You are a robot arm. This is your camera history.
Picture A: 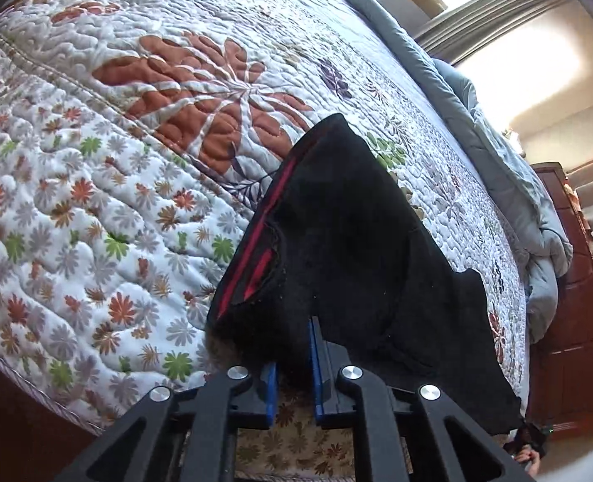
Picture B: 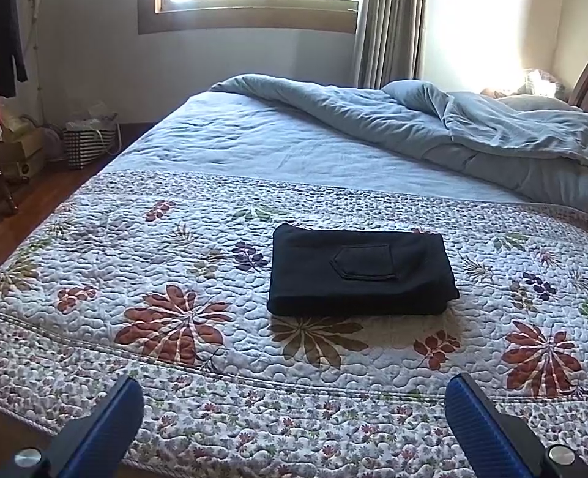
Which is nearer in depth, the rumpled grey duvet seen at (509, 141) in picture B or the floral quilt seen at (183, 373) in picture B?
the floral quilt
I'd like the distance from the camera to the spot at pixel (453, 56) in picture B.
76.7 inches
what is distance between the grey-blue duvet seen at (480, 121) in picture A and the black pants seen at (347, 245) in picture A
42.2 inches
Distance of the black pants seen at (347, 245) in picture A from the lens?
5.8 inches
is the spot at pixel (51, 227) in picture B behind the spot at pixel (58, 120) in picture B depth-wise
no
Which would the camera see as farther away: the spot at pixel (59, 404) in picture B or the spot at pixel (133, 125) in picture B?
the spot at pixel (133, 125) in picture B
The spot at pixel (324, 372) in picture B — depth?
19.8 inches
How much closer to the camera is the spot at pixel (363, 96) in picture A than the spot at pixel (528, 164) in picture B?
25.6 inches
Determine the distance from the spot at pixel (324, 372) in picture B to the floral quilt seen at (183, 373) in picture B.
7.8 inches
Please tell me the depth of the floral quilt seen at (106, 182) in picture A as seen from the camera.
4.1 inches
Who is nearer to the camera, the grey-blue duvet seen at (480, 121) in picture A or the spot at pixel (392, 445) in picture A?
the spot at pixel (392, 445) in picture A
